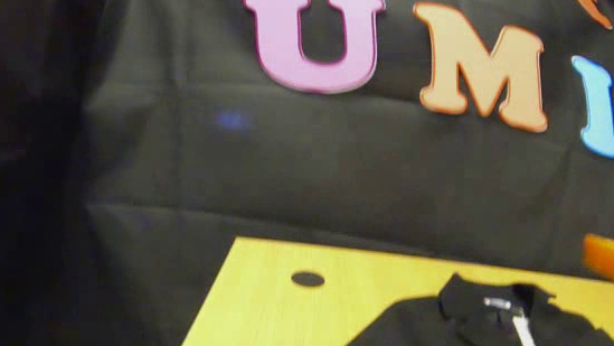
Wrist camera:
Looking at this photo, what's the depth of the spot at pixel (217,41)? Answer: approx. 75.5 cm
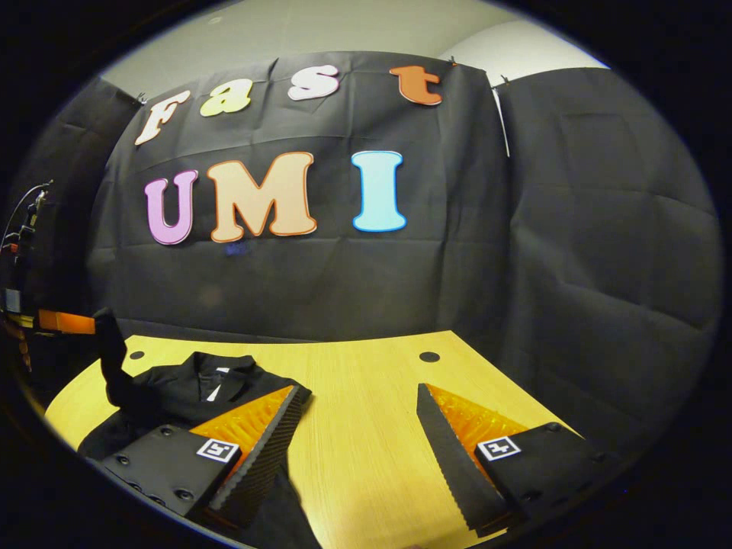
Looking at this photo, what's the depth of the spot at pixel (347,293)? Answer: approx. 79.7 cm
